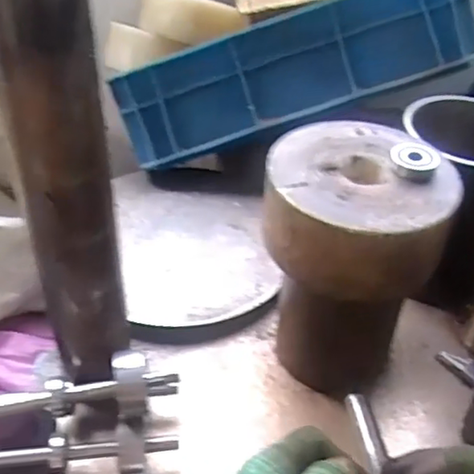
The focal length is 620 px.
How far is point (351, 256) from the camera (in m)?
0.472
